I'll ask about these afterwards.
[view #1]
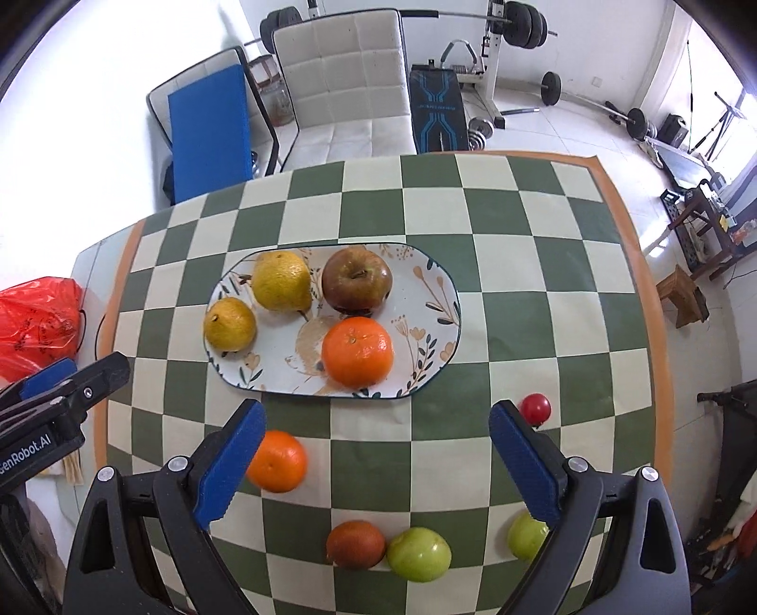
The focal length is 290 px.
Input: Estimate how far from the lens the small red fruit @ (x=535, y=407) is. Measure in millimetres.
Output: around 236 mm
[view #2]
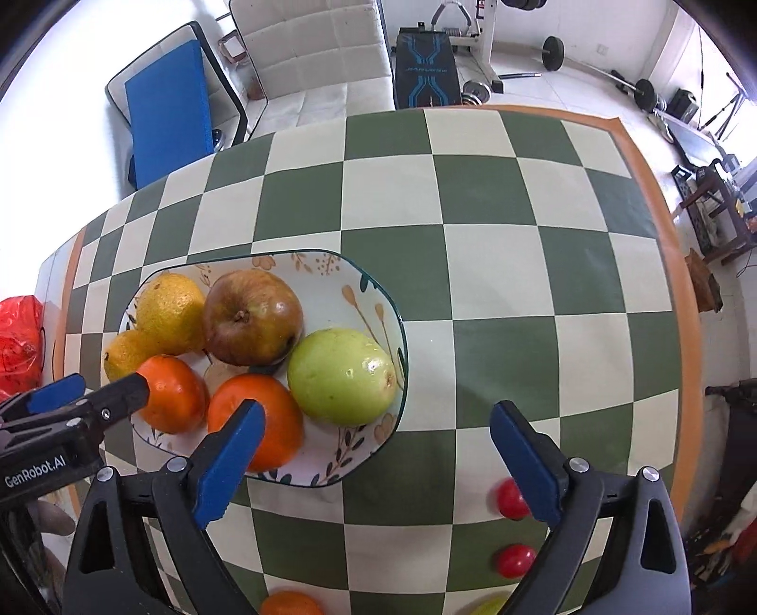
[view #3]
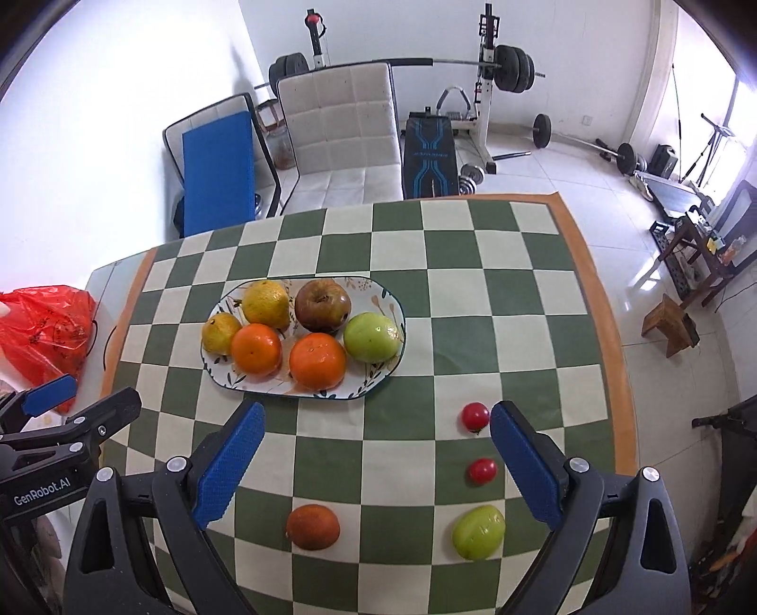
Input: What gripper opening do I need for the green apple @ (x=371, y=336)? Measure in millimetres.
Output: around 63 mm
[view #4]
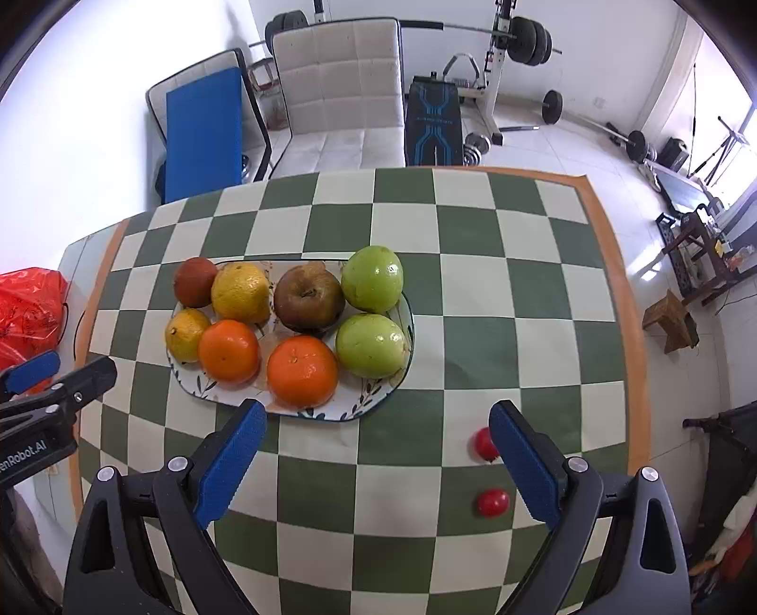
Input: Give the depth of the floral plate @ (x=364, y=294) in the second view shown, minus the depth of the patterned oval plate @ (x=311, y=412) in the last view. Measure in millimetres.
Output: -61 mm
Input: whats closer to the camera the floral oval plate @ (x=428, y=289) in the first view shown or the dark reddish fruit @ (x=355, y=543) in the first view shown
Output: the dark reddish fruit
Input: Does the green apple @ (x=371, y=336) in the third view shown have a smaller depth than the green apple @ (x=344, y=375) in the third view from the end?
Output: nope
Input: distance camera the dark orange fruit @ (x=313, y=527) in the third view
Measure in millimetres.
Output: around 224 mm
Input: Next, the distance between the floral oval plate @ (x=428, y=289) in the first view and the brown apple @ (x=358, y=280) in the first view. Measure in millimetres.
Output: around 79 mm
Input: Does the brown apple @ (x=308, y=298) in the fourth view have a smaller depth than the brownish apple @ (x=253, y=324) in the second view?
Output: nope
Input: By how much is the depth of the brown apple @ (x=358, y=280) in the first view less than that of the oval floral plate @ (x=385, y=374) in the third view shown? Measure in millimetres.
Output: 59 mm
